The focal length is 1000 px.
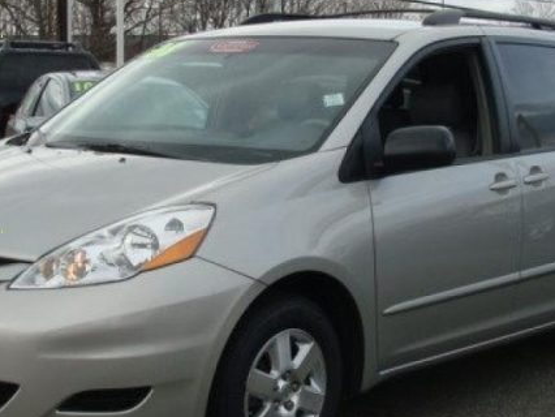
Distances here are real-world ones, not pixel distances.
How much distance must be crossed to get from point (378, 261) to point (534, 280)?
1233mm

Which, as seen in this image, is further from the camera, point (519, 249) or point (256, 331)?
point (519, 249)

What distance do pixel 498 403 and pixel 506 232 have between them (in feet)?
2.73

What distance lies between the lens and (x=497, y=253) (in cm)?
455

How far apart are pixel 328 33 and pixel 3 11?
1610 inches

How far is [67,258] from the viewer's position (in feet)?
10.8

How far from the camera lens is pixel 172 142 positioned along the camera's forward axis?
4.16 meters

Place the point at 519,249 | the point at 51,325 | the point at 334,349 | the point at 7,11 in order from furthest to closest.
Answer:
1. the point at 7,11
2. the point at 519,249
3. the point at 334,349
4. the point at 51,325

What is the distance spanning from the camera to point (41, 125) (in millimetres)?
4862

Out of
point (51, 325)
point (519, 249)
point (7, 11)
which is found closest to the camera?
point (51, 325)

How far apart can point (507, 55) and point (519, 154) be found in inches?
20.3

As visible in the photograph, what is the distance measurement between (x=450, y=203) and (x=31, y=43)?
1071cm

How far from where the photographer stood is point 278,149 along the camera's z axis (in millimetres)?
3970

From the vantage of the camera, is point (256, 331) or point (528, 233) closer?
point (256, 331)

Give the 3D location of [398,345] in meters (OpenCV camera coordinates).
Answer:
(0.49, 0.56, 4.13)

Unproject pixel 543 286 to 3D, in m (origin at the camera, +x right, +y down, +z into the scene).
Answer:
(1.29, 0.37, 4.92)

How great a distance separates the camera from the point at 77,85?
34.3 feet

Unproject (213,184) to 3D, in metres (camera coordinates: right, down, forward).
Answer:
(-0.23, -0.09, 3.61)

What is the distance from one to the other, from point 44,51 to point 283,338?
36.4ft

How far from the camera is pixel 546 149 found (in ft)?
16.5

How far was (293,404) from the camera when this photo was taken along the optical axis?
3.69 meters

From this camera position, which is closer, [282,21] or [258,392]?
[258,392]

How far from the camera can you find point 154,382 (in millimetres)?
3259
